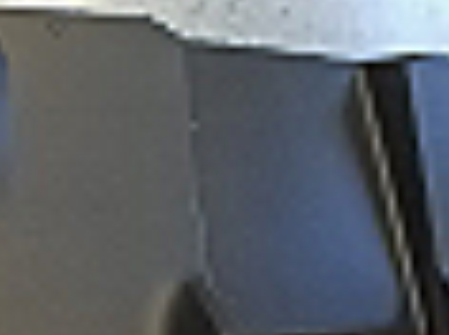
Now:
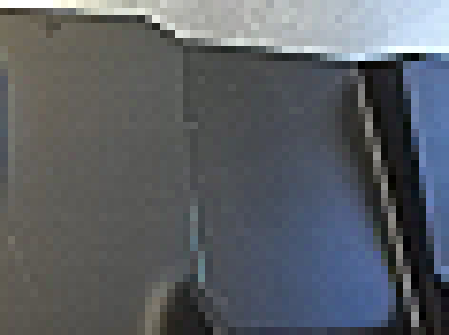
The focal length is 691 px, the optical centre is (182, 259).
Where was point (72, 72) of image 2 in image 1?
[77, 72]
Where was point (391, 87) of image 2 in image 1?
[396, 87]
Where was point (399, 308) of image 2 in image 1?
[403, 307]
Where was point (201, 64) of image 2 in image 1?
[205, 64]
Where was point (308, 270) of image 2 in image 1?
[312, 270]
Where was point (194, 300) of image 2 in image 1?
[201, 301]
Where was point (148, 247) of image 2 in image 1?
[153, 247]
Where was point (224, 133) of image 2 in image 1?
[229, 133]
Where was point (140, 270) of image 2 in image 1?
[145, 270]
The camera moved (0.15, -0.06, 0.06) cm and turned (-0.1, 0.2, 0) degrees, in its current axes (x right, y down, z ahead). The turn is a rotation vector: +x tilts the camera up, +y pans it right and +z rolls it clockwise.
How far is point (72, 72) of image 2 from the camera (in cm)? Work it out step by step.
Same point in image 1: (77, 72)
Lens distortion: small
With the camera's turn undone = (77, 72) rotated by (0.1, -0.2, 0) degrees = (74, 71)
Parallax in x = 74 − 72 = 2 px, too small to triangulate
Estimated depth ≈ 46.1 cm
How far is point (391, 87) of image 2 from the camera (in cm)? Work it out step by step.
Same point in image 1: (396, 87)
Lens distortion: small
With the camera's turn undone = (396, 87) rotated by (0.1, -0.2, 0) degrees = (393, 86)
Parallax in x = 393 − 391 = 2 px, too small to triangulate
Estimated depth ≈ 56.7 cm
